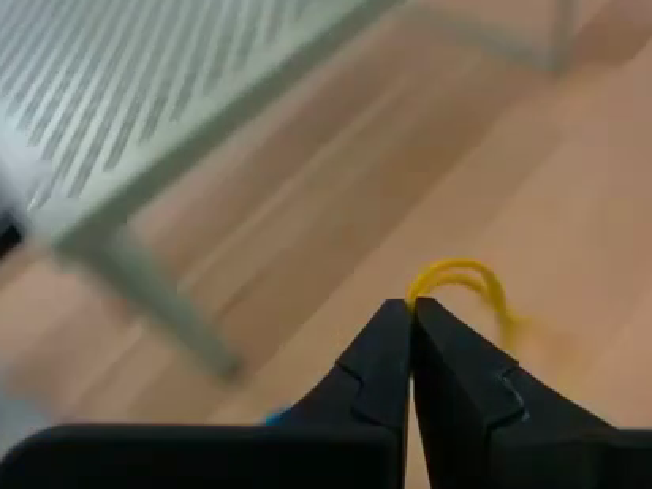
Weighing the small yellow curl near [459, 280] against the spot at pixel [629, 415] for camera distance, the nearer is the spot at pixel [629, 415].
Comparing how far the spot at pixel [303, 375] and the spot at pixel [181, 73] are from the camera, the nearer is the spot at pixel [181, 73].
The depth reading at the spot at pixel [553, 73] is 36.6 cm.
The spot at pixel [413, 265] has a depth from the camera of 31.5 cm.
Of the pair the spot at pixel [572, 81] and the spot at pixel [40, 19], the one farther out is the spot at pixel [572, 81].
